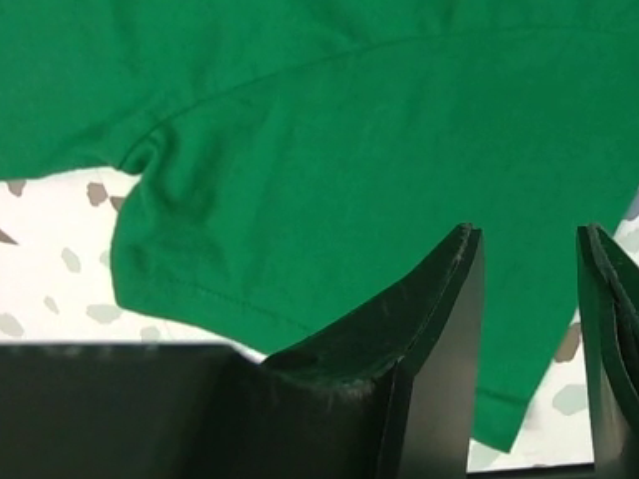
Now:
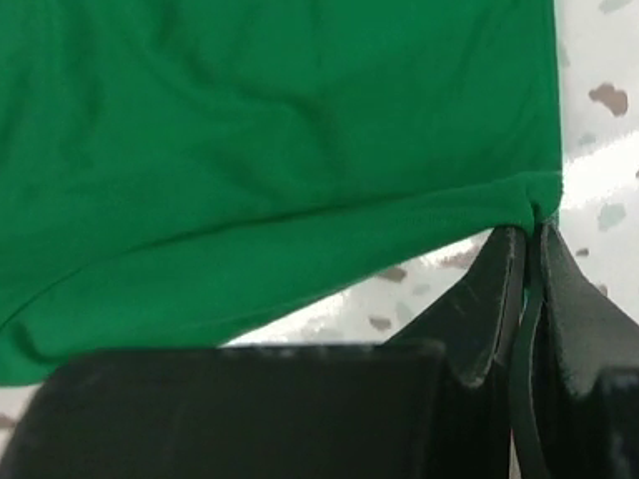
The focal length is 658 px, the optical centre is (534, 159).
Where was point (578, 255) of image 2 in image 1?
out of view
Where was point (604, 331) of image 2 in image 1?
on the gripper
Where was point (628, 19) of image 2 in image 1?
out of view
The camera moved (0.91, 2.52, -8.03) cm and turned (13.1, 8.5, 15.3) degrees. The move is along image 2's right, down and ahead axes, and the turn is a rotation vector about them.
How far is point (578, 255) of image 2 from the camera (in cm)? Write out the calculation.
In image 1: out of view, so can't triangulate
Estimated depth ≈ 31.3 cm
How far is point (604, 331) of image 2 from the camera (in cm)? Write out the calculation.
In image 1: it moves with the camera, so can't triangulate
Estimated depth ≈ 8.4 cm
